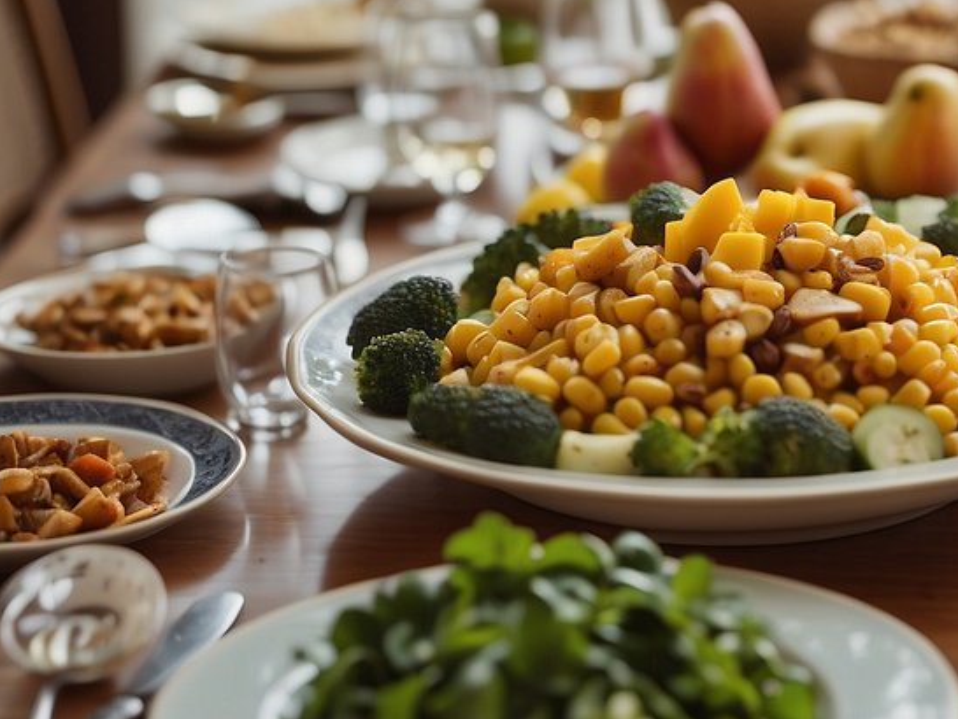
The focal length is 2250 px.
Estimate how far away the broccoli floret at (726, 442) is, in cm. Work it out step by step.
Endpoints: (729, 408), (729, 477)
True size: about 3.8 cm
Size in pixels = 477 - 408 = 69 px
Distance from the camera = focal length * true size / size in pixels = 2250 * 3.8 / 69 = 123.9 cm
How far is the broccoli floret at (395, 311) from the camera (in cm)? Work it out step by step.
Endpoints: (349, 327), (458, 304)
True size: about 7.3 cm
Size in pixels = sqrt((458 - 349)^2 + (327 - 304)^2) = 111 px
Distance from the camera = focal length * true size / size in pixels = 2250 * 7.3 / 111 = 148.0 cm
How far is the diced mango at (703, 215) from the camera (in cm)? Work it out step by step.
Endpoints: (665, 257), (739, 192)
True size: about 6.1 cm
Size in pixels = sqrt((739 - 665)^2 + (257 - 192)^2) = 98 px
Distance from the camera = focal length * true size / size in pixels = 2250 * 6.1 / 98 = 140.1 cm
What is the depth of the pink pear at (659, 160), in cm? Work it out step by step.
Endpoints: (602, 179), (704, 179)
True size: about 8.9 cm
Size in pixels = 704 - 602 = 102 px
Distance from the camera = focal length * true size / size in pixels = 2250 * 8.9 / 102 = 196.3 cm
